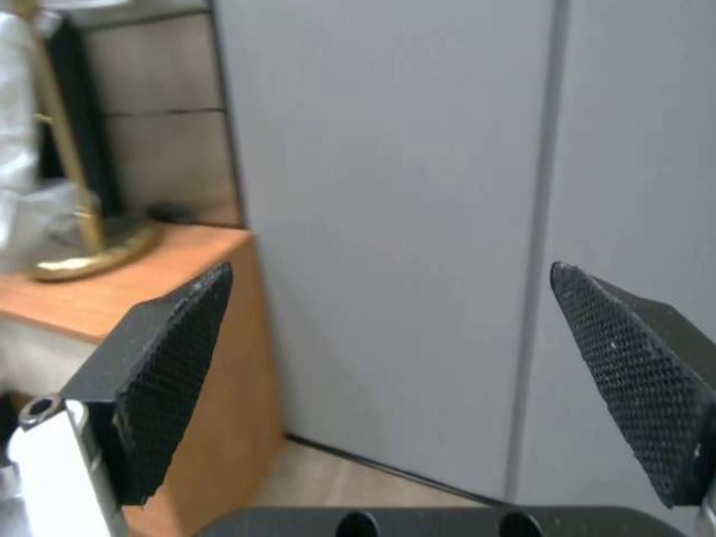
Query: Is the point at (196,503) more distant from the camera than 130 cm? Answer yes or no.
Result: no
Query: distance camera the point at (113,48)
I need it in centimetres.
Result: 74.1
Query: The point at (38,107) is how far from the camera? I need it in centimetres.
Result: 75.4
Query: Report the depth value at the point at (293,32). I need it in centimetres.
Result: 58.0
